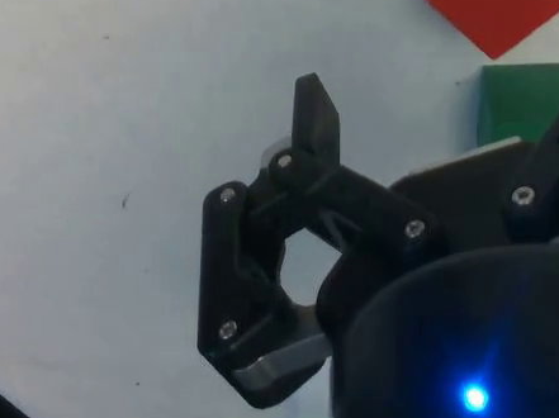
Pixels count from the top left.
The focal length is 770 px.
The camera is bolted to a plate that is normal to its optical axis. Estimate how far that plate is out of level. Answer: 46 degrees
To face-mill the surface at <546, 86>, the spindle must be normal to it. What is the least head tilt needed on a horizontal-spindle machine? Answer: 3 degrees
